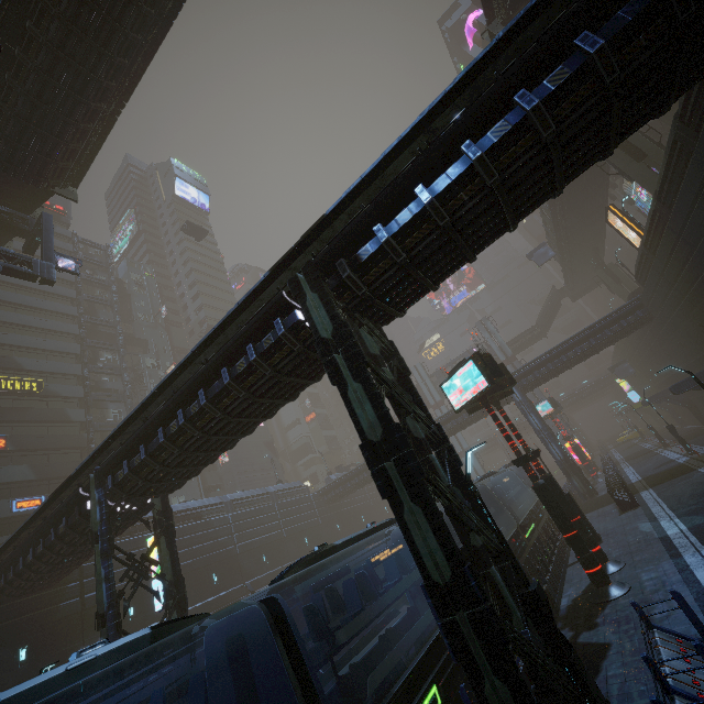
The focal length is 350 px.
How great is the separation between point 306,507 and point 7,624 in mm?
26165

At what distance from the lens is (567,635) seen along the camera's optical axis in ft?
35.6

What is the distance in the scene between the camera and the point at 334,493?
43469 millimetres

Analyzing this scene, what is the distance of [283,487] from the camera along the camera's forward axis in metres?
41.6

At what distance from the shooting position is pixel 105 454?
14914 mm

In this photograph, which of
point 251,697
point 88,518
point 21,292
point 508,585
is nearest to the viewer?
point 251,697

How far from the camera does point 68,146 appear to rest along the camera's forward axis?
18781mm

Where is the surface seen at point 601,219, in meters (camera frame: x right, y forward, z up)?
(28.05, 39.62, 14.92)

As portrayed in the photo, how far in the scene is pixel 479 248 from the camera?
9930mm

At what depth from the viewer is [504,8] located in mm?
20250

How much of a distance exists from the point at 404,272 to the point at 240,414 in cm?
758

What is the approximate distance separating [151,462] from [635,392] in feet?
243

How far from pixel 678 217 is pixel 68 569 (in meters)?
37.8

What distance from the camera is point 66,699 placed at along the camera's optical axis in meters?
19.8

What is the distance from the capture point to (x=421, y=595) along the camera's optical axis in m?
13.0

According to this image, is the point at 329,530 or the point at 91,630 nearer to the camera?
the point at 91,630

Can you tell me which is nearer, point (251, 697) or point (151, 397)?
point (251, 697)

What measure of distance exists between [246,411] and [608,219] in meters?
33.1

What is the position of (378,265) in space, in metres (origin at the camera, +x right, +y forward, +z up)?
(0.70, 9.17, 2.25)

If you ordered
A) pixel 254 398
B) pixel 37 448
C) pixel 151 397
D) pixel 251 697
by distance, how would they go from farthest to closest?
pixel 37 448
pixel 151 397
pixel 254 398
pixel 251 697

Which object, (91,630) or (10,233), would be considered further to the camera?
(10,233)

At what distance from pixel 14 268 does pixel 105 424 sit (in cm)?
2644

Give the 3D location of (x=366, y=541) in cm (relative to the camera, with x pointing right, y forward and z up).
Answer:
(194, 4609, -2485)
